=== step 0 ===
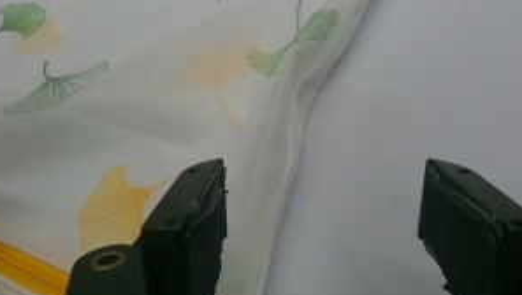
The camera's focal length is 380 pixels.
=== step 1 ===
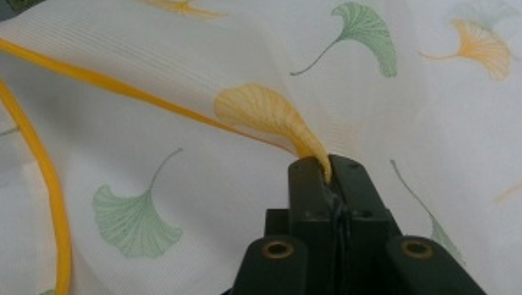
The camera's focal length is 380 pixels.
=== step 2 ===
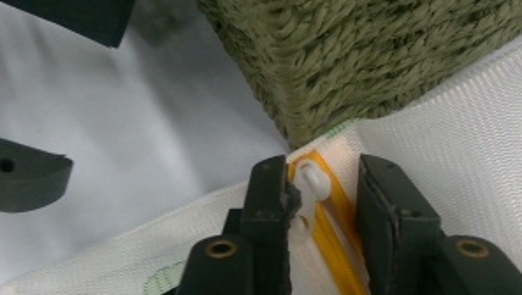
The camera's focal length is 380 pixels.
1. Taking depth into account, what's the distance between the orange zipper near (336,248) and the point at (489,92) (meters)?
0.056 m
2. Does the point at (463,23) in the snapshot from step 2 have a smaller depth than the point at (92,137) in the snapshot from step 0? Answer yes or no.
yes
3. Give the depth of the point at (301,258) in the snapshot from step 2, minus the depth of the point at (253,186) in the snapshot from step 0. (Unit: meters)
-0.069 m
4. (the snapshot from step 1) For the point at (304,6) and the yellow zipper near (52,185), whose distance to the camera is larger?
the point at (304,6)
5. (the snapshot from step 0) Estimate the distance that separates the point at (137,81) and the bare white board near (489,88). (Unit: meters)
0.176 m
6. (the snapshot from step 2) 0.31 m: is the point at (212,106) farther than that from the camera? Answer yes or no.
no
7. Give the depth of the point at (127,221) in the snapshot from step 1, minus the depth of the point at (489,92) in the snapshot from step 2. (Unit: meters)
0.102 m
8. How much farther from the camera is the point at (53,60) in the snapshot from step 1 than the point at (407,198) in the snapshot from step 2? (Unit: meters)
0.126 m
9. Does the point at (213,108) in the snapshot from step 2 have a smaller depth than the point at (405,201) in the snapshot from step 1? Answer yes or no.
yes
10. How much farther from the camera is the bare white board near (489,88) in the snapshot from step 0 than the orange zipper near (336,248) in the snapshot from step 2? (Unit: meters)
0.079 m
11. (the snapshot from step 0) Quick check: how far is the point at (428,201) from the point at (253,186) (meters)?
0.082 m
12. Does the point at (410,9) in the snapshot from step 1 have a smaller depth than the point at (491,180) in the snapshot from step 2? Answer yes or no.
no
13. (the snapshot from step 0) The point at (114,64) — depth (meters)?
0.227 m
